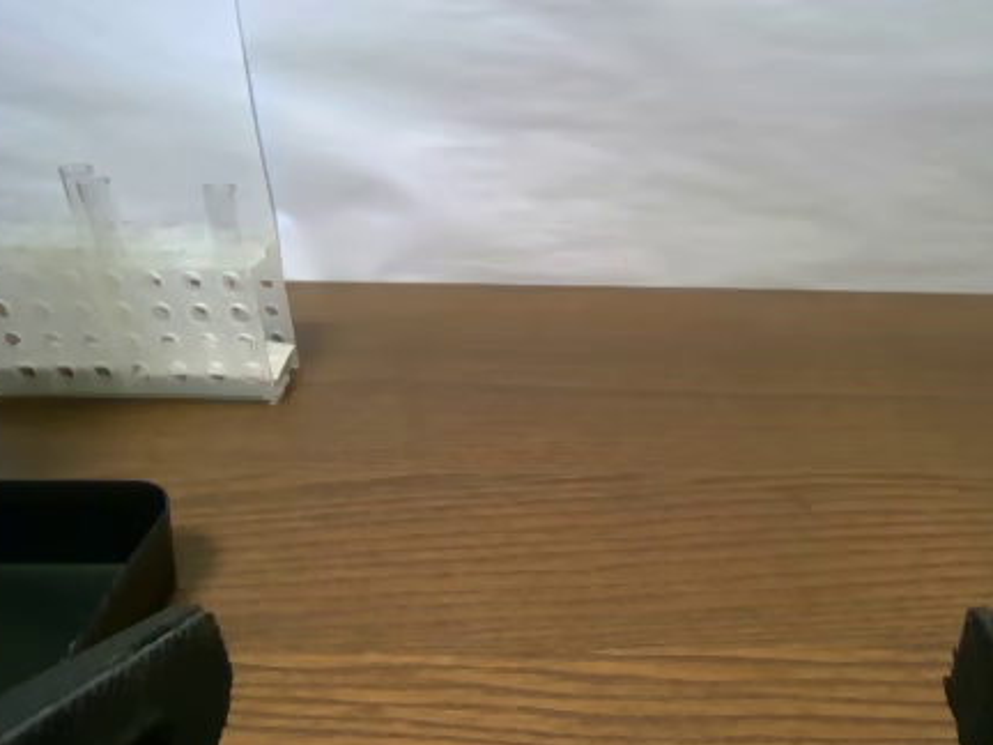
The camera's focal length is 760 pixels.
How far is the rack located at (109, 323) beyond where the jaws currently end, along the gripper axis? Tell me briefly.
Roughly 32.3 cm ahead of the tips.

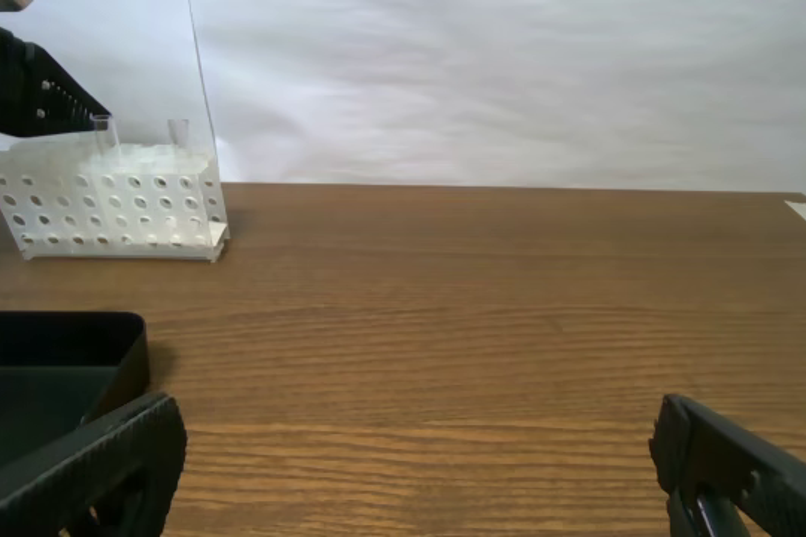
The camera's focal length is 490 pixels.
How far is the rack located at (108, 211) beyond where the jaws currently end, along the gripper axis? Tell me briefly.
Roughly 32.3 cm ahead of the tips.

